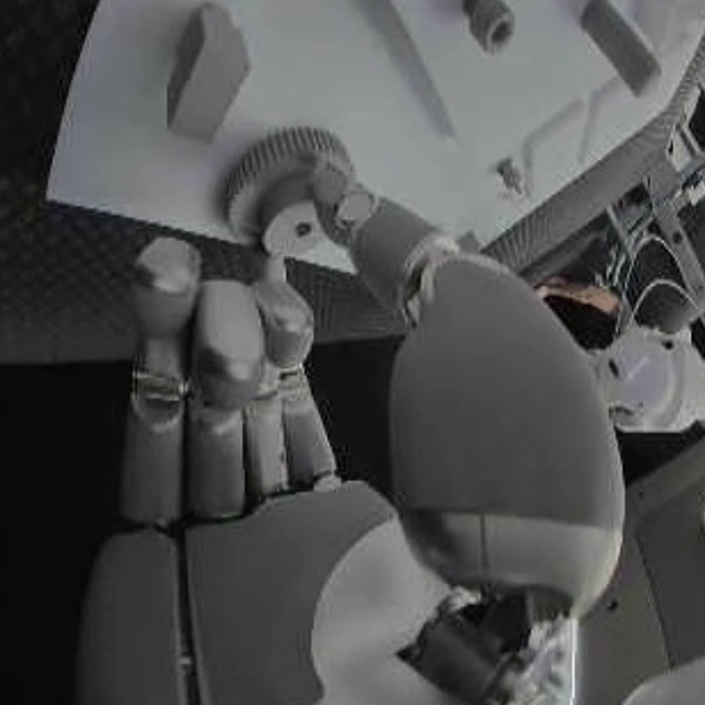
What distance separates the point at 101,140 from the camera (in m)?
0.07

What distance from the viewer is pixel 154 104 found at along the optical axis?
0.07m

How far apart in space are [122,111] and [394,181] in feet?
0.46

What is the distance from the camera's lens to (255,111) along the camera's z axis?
9.2 centimetres

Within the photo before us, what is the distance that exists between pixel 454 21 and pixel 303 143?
0.217 ft

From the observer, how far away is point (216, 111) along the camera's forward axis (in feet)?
0.19

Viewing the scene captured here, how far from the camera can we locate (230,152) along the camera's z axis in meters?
0.10

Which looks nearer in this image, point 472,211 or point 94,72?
point 94,72

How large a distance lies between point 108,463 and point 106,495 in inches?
0.81

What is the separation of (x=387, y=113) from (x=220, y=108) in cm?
8.5

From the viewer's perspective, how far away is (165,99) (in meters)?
0.07

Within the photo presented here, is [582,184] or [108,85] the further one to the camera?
[582,184]

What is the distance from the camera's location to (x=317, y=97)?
9.8 centimetres

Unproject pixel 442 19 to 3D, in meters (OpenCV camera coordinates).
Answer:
(0.030, -0.085, 0.073)

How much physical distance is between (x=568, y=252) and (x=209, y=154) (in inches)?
59.56

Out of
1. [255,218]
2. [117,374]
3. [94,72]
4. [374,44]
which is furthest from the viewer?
[117,374]

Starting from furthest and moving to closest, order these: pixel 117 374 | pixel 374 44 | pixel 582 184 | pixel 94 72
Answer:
1. pixel 582 184
2. pixel 117 374
3. pixel 374 44
4. pixel 94 72

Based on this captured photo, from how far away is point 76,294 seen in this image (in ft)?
0.41

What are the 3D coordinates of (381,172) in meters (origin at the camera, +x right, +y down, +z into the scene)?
(0.016, -0.077, 0.153)

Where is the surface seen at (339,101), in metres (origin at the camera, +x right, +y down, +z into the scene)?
(-0.004, -0.078, 0.103)

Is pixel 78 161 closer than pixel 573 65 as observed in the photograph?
Yes

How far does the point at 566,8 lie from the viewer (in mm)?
76
